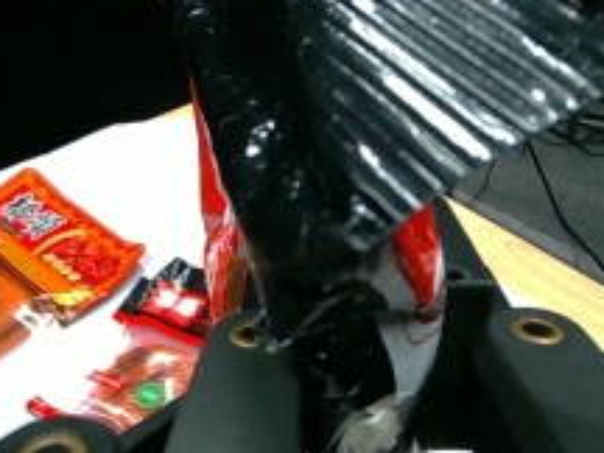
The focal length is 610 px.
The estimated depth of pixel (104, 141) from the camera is 64.4 centimeters.
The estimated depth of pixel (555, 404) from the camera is 6.2 centimeters.
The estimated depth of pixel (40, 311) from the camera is 44.7 centimeters.
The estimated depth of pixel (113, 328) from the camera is 44.7 centimeters.
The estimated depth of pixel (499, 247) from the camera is 50.8 centimeters.
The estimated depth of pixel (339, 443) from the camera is 7.4 centimeters.
